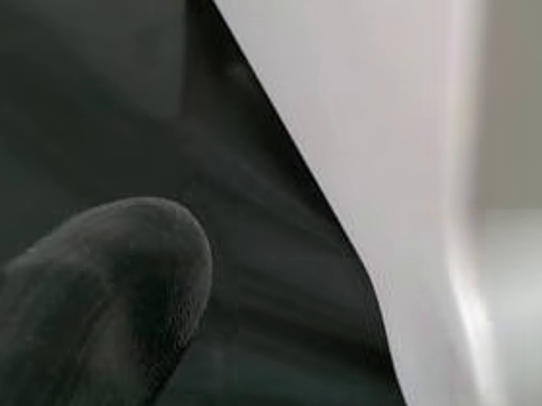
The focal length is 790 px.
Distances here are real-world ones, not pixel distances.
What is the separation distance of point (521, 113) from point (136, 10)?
30.0 cm

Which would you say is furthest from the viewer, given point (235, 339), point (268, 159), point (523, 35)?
point (268, 159)

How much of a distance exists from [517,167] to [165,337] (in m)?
0.07

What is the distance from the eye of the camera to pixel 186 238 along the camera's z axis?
0.314ft

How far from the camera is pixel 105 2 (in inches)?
15.84

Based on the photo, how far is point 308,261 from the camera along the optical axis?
221 millimetres

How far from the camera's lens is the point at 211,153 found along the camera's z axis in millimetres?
274

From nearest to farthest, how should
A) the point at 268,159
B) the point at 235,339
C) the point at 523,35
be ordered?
the point at 523,35 → the point at 235,339 → the point at 268,159

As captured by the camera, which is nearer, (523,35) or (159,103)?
(523,35)

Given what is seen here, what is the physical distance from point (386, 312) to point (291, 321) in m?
0.03

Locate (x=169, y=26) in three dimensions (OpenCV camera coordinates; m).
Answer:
(-0.047, -0.083, 0.373)

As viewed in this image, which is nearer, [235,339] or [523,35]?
[523,35]

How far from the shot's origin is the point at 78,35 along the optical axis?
37.2 centimetres

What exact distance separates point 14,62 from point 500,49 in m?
0.28

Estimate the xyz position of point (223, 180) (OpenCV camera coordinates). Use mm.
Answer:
(-15, -7, 258)

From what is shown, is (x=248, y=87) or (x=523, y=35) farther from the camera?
(x=248, y=87)

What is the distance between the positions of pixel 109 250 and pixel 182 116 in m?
0.22

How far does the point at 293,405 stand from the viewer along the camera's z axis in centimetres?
17.7

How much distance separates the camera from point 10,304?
7.2 centimetres

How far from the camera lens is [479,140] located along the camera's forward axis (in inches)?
4.94

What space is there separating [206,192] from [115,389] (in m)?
0.18

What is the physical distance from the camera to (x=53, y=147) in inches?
11.27

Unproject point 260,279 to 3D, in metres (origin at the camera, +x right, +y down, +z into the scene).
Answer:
(-0.003, 0.021, 0.216)
